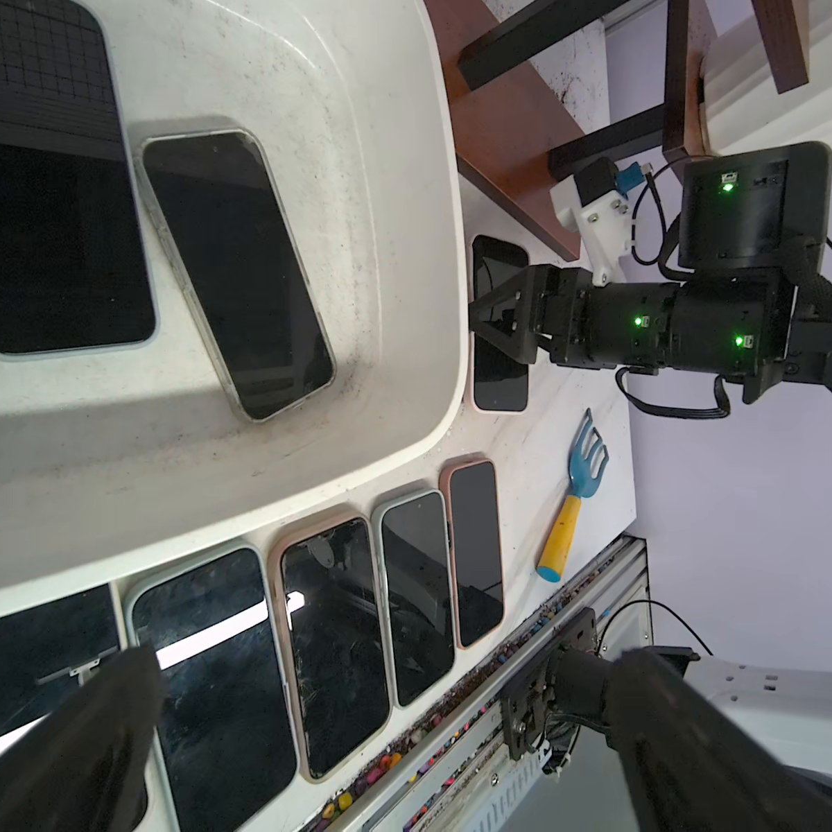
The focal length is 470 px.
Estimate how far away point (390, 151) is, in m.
0.322
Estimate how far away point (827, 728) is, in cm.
32.0
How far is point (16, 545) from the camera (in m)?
0.173
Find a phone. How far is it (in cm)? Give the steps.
Location: (469, 487)
Endpoints: (465, 462), (485, 634)
Apparent size = √((485 - 465)² + (634 - 462)²) = 173 px
Physical size ≈ 15.2 cm
Distance = focal length · physical size / apparent size = 470 · 15.2 / 173 = 41.3 cm
